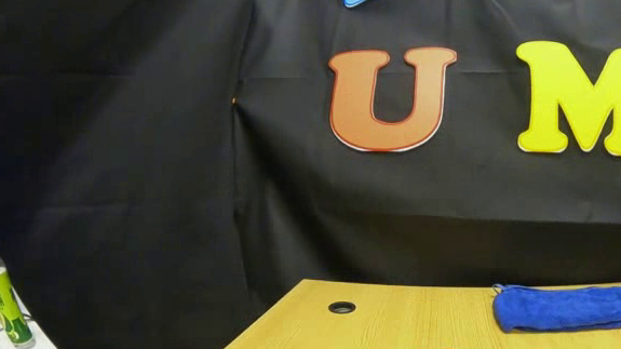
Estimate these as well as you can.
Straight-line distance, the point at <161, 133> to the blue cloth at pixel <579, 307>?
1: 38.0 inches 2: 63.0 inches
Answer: 1: 38.0 inches
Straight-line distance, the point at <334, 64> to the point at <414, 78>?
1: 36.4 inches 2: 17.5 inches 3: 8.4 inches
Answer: 3: 8.4 inches
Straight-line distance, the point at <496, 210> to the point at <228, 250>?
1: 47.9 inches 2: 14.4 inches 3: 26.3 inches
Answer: 3: 26.3 inches
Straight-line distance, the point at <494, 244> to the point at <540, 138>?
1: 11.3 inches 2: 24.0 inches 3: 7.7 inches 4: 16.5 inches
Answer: 1: 11.3 inches
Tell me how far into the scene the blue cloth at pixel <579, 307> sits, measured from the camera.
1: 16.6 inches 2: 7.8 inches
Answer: 1: 16.6 inches
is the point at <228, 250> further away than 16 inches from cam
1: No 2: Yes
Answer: 2: Yes
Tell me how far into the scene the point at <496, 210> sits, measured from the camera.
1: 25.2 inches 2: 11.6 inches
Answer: 1: 25.2 inches
